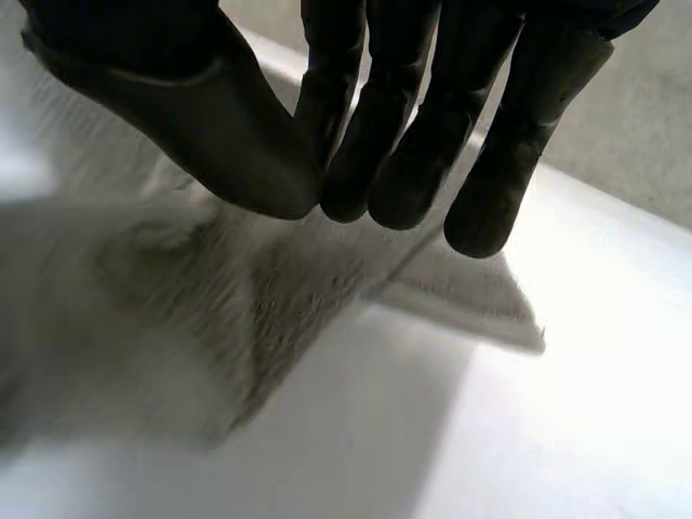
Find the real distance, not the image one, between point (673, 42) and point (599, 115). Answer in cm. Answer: approx. 10.9 cm
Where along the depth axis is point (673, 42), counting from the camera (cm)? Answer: approx. 53.6 cm
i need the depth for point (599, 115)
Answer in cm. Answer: approx. 59.8 cm
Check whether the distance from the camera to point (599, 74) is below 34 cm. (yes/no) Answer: no
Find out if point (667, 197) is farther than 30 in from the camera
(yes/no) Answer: no
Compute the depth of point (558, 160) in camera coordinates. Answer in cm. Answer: approx. 64.1 cm
